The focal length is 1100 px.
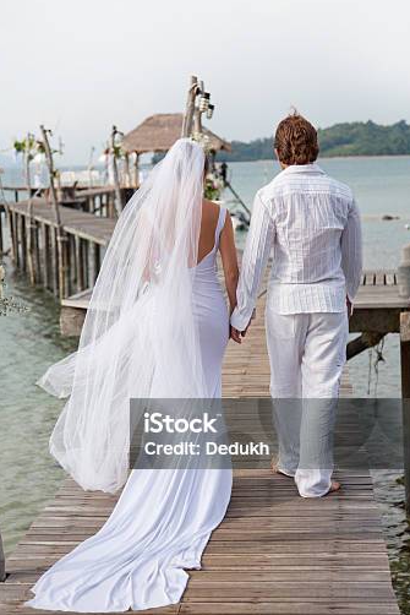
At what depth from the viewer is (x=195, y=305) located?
5.50 meters

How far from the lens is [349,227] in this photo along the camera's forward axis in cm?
541

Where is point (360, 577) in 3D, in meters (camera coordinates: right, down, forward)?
(0.63, 1.10, 4.47)

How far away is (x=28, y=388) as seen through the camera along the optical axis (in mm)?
14494

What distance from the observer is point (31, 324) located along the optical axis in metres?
20.5

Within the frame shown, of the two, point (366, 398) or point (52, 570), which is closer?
point (52, 570)

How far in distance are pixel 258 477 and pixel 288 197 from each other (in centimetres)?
160

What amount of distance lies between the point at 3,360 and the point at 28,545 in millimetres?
11972

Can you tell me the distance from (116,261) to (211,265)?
19.2 inches

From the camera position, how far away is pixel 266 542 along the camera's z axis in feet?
16.2

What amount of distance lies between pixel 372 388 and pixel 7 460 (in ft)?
17.6

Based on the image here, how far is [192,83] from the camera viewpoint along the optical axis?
44.7 ft

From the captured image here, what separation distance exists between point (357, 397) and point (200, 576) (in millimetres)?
9514

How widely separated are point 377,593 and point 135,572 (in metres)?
0.98

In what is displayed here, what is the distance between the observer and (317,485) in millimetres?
5552

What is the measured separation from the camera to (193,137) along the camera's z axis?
13494 millimetres

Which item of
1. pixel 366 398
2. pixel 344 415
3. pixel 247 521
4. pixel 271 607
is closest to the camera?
pixel 271 607

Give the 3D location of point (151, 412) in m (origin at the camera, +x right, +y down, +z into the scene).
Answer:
(-0.27, 0.52, 5.50)

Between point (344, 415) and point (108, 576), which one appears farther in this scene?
point (344, 415)

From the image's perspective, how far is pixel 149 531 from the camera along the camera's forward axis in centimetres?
490

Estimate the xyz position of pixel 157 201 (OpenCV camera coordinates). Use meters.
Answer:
(-0.24, -0.53, 5.51)

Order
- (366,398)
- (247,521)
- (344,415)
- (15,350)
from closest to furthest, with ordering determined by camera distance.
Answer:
(247,521)
(344,415)
(366,398)
(15,350)

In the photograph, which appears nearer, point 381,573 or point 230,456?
point 381,573
